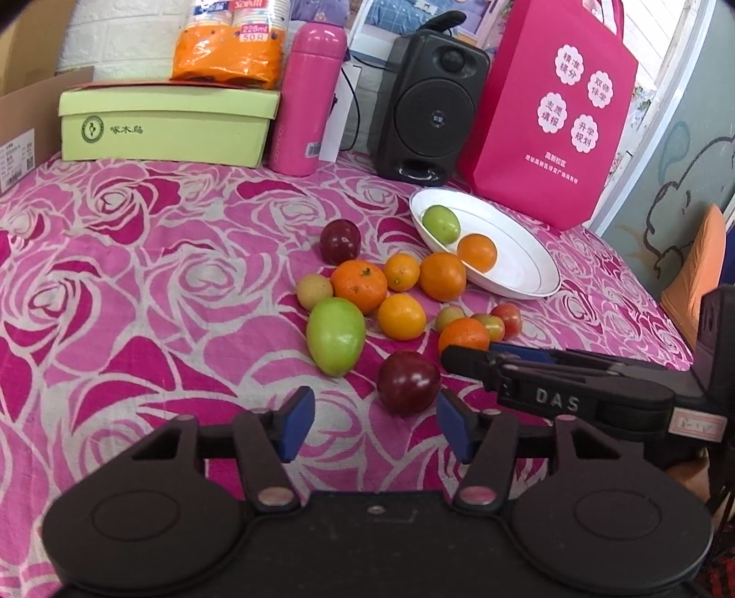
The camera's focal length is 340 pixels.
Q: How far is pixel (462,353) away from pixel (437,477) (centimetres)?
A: 7.3 centimeters
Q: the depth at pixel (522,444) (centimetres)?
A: 8.9 centimeters
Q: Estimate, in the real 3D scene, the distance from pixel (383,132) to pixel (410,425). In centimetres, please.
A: 38.1 centimeters
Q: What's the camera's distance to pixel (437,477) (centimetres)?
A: 17.0 centimeters
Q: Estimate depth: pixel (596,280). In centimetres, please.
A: 48.7 centimeters
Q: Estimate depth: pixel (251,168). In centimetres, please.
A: 35.6 centimeters
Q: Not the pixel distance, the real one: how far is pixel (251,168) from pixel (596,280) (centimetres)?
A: 54.3 centimeters
